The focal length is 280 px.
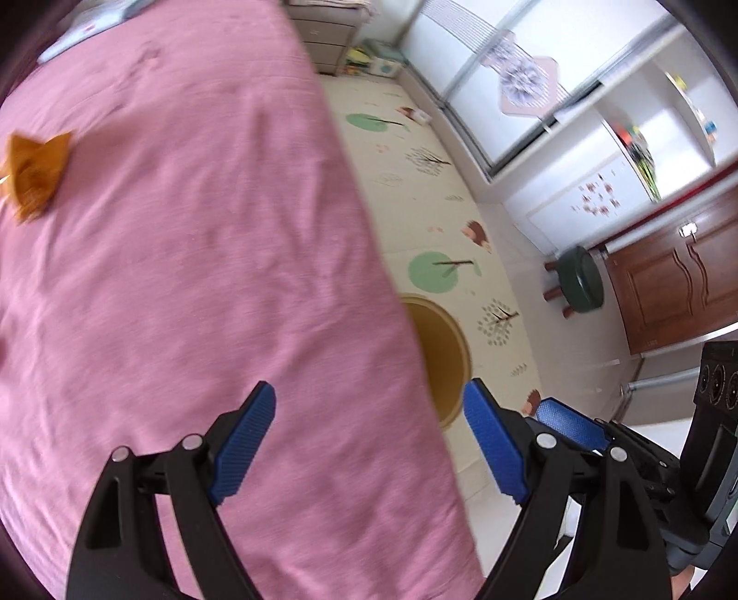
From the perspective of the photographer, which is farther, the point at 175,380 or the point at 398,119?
the point at 398,119

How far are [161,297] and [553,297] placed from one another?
1523mm

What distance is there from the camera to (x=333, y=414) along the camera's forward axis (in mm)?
222

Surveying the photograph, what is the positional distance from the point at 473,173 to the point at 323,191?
45.47 inches

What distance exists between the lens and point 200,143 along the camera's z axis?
23.3 centimetres

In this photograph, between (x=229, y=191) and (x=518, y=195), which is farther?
(x=518, y=195)

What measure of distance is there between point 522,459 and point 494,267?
118.2cm

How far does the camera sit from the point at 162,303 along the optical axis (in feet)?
0.621

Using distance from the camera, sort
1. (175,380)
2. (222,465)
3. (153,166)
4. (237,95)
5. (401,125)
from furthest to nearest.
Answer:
(401,125), (237,95), (153,166), (175,380), (222,465)

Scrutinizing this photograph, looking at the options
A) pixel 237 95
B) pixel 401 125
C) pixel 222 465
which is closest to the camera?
pixel 222 465

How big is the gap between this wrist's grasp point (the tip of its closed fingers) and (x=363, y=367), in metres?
0.116

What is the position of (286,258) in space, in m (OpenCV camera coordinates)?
(-0.075, -0.047, 0.244)

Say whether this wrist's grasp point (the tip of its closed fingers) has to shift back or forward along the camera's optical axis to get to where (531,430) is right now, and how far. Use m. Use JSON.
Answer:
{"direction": "back", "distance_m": 0.051}

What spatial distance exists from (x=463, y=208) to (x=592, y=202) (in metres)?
0.637

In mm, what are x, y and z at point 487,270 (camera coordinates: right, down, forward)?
(485, -165, 1093)

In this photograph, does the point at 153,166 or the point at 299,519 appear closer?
the point at 299,519

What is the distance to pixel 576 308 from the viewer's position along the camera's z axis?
113.8 centimetres

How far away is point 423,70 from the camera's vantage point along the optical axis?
3.836 ft

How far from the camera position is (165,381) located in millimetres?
175

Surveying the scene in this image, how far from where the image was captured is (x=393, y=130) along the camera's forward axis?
114.1 cm

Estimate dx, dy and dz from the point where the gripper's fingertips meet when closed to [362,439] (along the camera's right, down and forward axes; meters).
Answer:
(-0.006, 0.075, 0.094)

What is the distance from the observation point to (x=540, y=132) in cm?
81.4

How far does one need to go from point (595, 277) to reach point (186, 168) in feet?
5.266

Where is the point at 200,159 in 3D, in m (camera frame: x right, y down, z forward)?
(-0.179, -0.160, 0.229)

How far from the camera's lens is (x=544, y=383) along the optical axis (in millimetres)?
1096

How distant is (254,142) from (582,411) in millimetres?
1784

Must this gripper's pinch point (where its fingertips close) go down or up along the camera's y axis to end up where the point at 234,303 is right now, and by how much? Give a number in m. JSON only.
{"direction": "up", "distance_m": 0.041}
